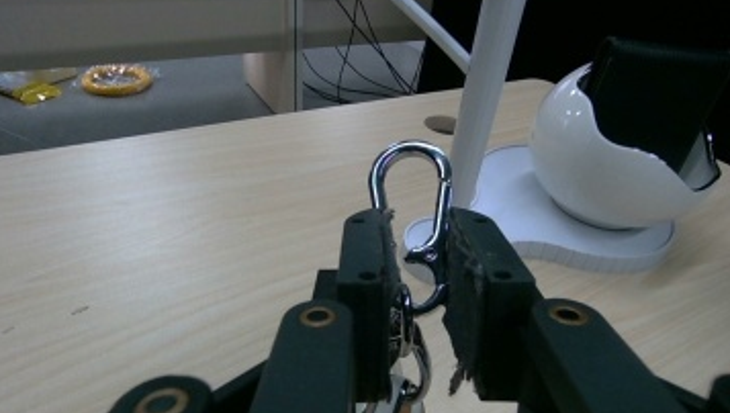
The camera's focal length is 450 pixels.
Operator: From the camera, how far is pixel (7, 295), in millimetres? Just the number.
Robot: 256
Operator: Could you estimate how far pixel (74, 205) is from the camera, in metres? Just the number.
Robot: 0.327
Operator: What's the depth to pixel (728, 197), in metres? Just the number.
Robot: 0.417
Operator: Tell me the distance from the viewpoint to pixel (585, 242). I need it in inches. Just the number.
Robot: 12.5
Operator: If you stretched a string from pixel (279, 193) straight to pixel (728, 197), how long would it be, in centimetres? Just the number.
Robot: 42.8
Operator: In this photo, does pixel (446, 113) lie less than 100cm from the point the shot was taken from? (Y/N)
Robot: Y
